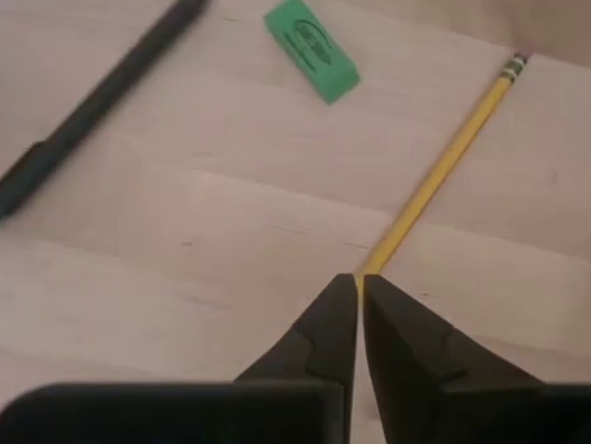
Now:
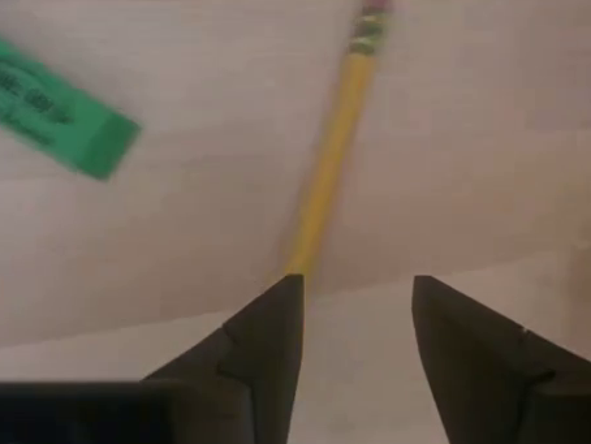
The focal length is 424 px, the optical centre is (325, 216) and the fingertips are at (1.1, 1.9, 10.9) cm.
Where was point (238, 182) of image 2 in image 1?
[402, 134]
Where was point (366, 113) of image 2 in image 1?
[496, 119]
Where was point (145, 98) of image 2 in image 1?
[370, 65]
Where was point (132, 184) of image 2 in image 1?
[341, 114]
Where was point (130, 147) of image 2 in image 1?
[350, 90]
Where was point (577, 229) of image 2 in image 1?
out of view
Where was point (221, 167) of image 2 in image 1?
[396, 121]
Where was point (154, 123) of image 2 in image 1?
[368, 80]
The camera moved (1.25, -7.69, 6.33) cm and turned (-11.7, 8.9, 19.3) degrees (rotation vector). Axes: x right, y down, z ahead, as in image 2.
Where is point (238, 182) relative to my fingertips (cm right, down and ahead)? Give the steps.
Match in image 1: (402, 134)
Lens distortion: small
With the camera's turn undone = (402, 134) rotated by (11.7, -8.9, -19.3) degrees = (291, 31)
Disparity in y = 31 - 182 = -151 px
Pixels from centre = 31 - 216 = -185 px
Depth = (focal length * move down - pixels from centre * move ahead) / disparity = (424 * (-7.69) - (-185) * 6.33) / (-151) = (-3260.56 - (-1171.05)) / (-151) = -2089.51 / (-151) = 13.8 cm
Right of the camera = (x - centre x) * depth / focal length = (238 - 325) * 13.8 / 424 = -2.8 cm
Down from the camera = (y - centre y) * depth / focal length = (182 - 216) * 13.8 / 424 = -1.1 cm
Offset = (right, down, depth) - fingertips = (-2.8, -1.1, 13.8) - (1.1, 1.9, 10.9) = (-3.9, -3.0, 2.9) cm
Between the fingers? no
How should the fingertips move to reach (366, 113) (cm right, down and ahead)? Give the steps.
Match in image 1: (496, 119)
Lens distortion: small
With the camera's turn undone = (496, 119) rotated by (11.7, -8.9, -19.3) degrees = (378, -14)
Disparity in y = -14 - 113 = -127 px
Pixels from centre = -14 - 216 = -230 px
Depth = (focal length * move down - pixels from centre * move ahead) / disparity = (424 * (-7.69) - (-230) * 6.33) / (-127) = (-3260.56 - (-1455.9)) / (-127) = -1804.66 / (-127) = 14.2 cm
Right of the camera = (x - centre x) * depth / focal length = (366 - 325) * 14.2 / 424 = 1.4 cm
Down from the camera = (y - centre y) * depth / focal length = (113 - 216) * 14.2 / 424 = -3.4 cm
Offset = (right, down, depth) - fingertips = (1.4, -3.4, 14.2) - (1.1, 1.9, 10.9) = (0.3, -5.3, 3.3) cm
Between the fingers? no
